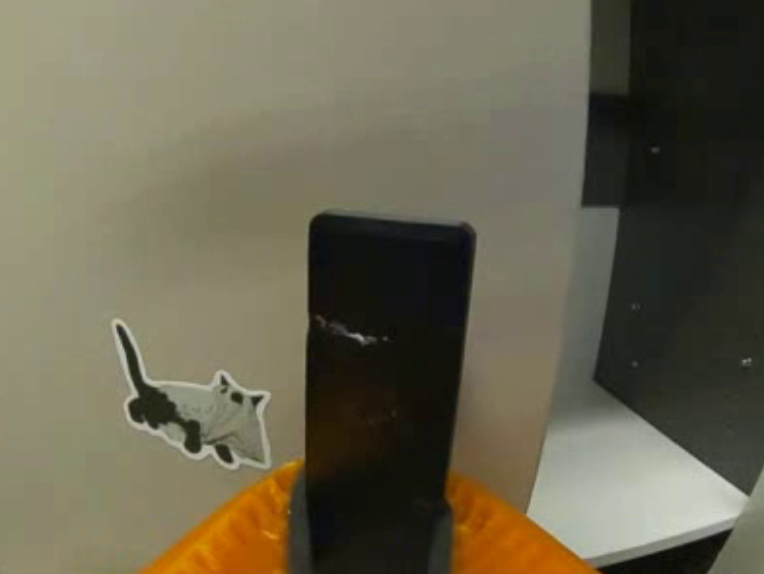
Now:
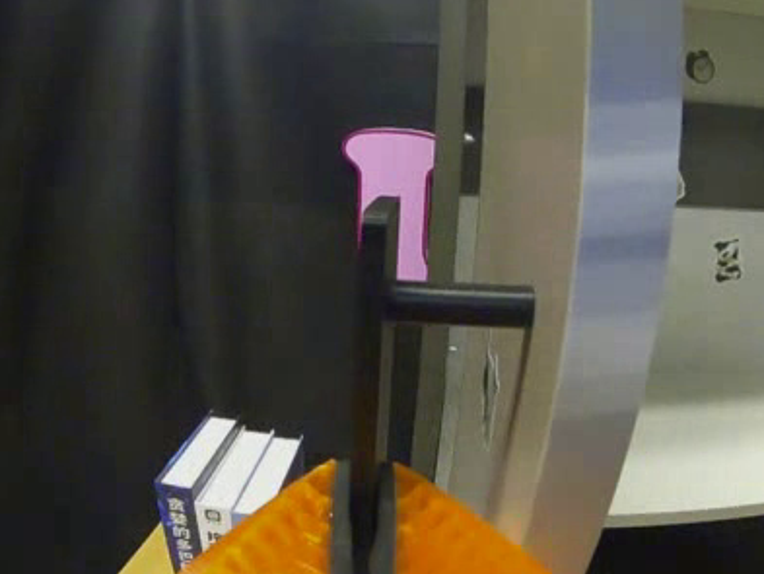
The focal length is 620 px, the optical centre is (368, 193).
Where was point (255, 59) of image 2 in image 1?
out of view
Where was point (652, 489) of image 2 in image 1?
hidden
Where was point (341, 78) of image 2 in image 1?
hidden
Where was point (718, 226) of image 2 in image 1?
hidden
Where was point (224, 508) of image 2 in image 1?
out of view
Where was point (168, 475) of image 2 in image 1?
out of view
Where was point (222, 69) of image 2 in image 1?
out of view
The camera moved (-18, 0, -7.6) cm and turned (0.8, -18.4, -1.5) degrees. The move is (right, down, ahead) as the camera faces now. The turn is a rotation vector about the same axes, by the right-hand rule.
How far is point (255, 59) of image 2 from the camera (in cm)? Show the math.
Match in image 1: out of view, so can't triangulate
Estimated depth: about 94.9 cm
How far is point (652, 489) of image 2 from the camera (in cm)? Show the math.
Match in image 1: hidden, so can't triangulate
Estimated depth: about 40.8 cm
